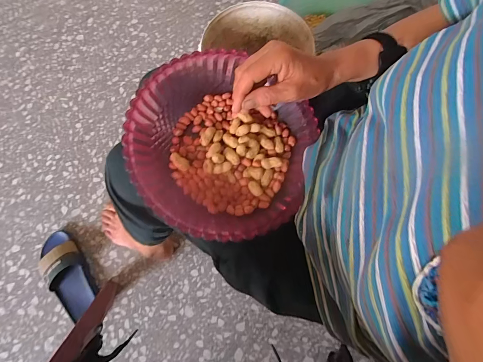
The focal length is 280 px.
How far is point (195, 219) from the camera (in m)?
0.319
